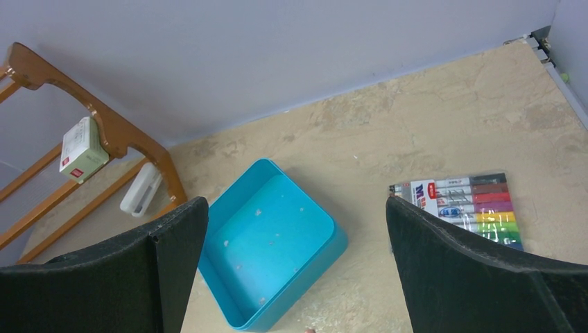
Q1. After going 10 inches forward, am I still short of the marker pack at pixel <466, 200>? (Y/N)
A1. N

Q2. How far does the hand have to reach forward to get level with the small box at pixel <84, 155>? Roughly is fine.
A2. Looks like 20 centimetres.

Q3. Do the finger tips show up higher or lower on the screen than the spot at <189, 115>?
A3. In the image, the finger tips appear lower than the spot at <189, 115>.

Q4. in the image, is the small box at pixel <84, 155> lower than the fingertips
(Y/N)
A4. N.

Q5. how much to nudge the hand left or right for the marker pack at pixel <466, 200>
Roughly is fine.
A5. 21 centimetres to the right.

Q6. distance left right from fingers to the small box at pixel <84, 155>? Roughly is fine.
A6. I'd say 31 centimetres to the left.

